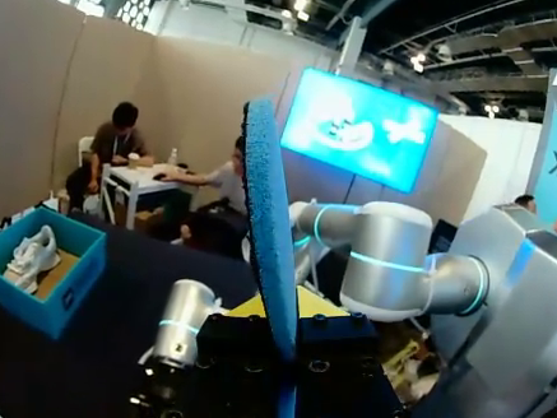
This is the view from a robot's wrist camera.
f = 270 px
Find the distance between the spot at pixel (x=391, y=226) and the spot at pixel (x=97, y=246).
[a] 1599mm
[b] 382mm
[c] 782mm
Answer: [c] 782mm
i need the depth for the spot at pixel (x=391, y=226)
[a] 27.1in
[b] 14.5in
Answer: [b] 14.5in
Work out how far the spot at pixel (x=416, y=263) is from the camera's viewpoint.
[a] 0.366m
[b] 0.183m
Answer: [a] 0.366m
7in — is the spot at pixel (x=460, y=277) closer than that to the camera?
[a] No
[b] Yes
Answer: [a] No
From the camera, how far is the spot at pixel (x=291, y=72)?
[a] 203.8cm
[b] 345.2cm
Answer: [a] 203.8cm
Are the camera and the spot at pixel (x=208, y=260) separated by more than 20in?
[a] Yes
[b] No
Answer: [a] Yes
